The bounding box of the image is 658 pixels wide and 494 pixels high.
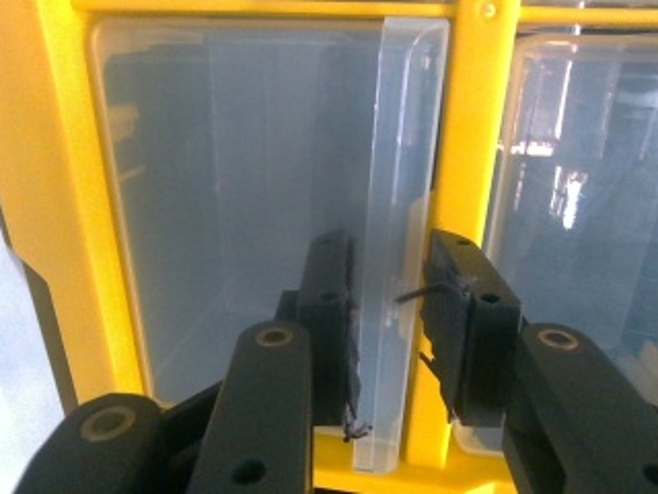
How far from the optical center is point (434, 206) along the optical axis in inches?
3.96

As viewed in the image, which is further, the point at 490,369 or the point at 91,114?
the point at 91,114

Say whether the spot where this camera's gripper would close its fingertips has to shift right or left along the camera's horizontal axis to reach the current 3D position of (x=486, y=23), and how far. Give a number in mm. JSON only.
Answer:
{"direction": "right", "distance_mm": 18}

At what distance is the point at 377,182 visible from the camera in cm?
9.6

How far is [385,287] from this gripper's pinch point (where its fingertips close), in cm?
2.4

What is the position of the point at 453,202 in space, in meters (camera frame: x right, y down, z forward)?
(0.028, -0.010, 0.099)

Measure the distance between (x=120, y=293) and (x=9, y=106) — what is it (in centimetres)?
5.2

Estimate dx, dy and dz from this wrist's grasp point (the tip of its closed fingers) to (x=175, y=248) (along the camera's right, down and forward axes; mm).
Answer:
(-54, -6, 10)

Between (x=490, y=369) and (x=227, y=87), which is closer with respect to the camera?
(x=490, y=369)

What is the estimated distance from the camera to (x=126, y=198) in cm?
11.8

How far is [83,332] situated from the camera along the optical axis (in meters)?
0.124

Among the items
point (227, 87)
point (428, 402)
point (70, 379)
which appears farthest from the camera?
point (70, 379)

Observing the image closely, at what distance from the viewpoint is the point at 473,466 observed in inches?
5.11

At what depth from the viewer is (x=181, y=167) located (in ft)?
0.374

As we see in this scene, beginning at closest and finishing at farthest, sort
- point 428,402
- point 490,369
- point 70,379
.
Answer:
point 490,369 < point 428,402 < point 70,379

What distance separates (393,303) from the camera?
0.090 meters

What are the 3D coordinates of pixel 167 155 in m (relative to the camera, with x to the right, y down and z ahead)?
(-0.040, -0.023, 0.113)

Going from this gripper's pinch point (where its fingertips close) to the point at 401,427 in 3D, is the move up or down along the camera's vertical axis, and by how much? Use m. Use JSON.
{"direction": "down", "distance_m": 0.044}

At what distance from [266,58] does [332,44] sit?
16mm

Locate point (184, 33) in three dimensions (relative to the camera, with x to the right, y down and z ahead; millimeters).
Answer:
(-33, -48, 102)

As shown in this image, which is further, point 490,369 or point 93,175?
point 93,175

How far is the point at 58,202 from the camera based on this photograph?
4.29 inches

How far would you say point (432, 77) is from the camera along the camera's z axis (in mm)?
90

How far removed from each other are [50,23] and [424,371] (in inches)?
4.65

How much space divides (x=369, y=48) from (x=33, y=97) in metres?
0.074

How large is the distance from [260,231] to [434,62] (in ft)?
0.166

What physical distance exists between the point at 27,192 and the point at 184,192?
0.118 ft
